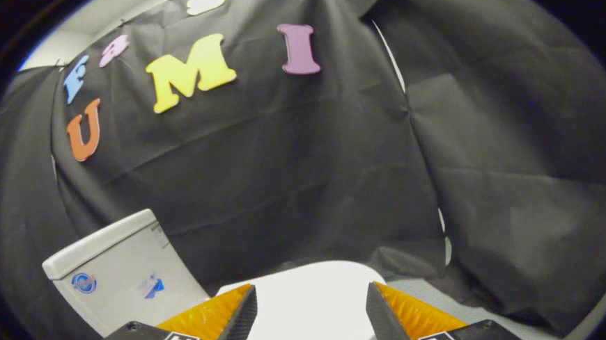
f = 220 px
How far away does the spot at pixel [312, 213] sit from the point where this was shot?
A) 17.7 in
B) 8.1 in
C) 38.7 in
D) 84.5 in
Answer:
C
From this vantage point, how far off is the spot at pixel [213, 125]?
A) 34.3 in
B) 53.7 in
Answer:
A
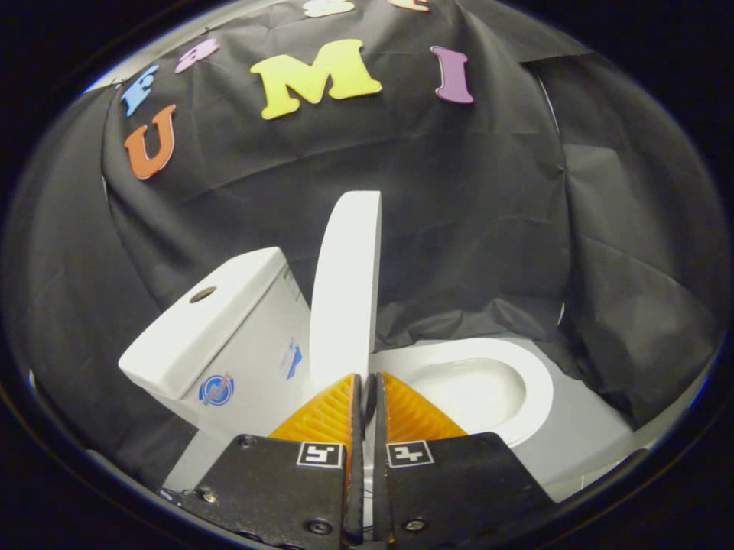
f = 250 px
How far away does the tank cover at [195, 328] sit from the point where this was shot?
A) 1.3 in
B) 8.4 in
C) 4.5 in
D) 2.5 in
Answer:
B
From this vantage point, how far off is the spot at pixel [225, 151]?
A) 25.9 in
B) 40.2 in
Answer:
A
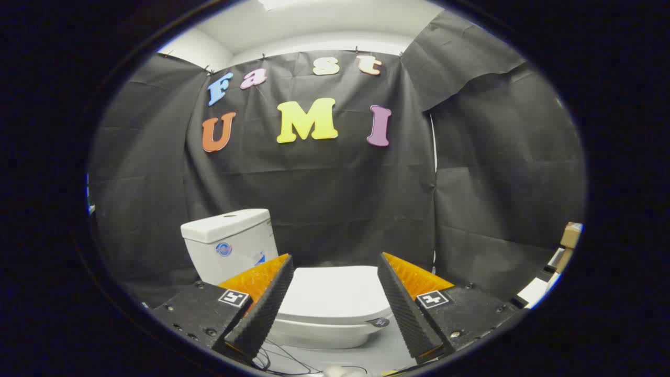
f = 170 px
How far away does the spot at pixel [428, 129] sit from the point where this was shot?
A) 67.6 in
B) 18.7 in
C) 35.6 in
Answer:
C
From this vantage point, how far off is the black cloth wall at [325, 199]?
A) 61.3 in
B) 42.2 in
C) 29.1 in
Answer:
B
